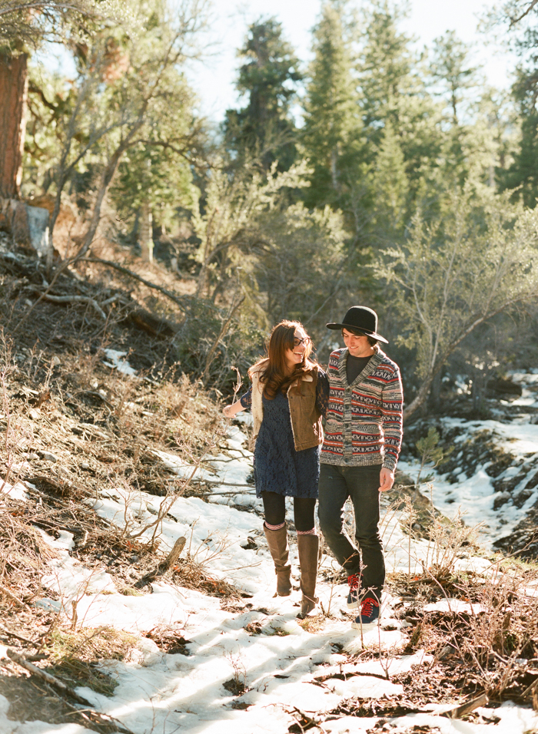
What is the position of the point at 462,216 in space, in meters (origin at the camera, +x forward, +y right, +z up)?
(12.20, 4.17, 3.26)

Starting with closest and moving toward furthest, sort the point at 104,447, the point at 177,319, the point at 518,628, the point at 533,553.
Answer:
the point at 518,628 → the point at 104,447 → the point at 533,553 → the point at 177,319

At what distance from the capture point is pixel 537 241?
36.3ft

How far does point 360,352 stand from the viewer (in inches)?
131

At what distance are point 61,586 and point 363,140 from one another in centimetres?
2601

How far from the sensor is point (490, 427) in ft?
43.2

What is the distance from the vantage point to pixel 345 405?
332cm

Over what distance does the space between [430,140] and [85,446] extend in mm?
27584

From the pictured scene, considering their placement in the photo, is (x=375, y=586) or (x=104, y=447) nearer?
(x=375, y=586)

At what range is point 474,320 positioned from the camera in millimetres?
11633

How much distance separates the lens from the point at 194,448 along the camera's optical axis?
6668 mm

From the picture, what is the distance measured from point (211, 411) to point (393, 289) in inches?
490

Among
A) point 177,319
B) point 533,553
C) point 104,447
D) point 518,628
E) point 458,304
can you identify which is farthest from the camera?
point 458,304

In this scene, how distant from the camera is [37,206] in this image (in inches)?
459

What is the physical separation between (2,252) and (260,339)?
452 cm

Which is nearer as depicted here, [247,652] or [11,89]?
[247,652]

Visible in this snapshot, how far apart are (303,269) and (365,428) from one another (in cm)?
1129

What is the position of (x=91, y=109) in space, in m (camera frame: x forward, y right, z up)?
(11.43, -3.60, 5.22)

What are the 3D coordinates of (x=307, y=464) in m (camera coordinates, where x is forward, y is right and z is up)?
(3.45, 0.23, -0.60)

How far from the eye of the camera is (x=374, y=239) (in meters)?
20.5

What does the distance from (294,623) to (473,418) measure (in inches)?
475

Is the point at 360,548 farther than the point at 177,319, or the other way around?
the point at 177,319

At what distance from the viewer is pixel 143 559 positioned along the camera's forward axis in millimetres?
3980
